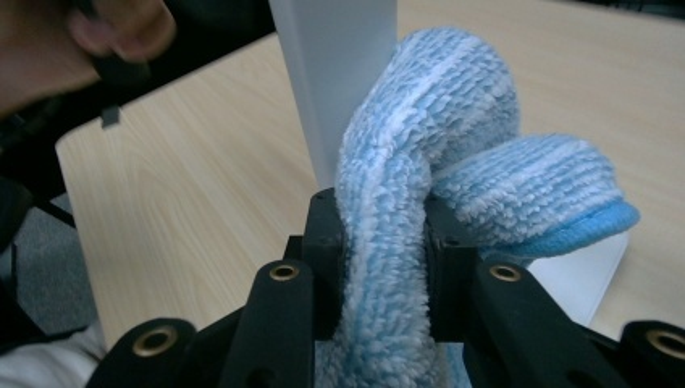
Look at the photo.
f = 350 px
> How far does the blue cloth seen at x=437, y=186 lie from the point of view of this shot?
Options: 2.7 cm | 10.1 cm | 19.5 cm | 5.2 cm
10.1 cm
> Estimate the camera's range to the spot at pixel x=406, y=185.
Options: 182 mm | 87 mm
87 mm
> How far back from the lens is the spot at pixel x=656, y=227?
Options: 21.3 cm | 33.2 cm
21.3 cm
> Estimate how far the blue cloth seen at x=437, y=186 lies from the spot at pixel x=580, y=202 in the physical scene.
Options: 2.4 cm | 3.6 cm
3.6 cm
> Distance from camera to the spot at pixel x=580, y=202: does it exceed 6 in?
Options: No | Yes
No
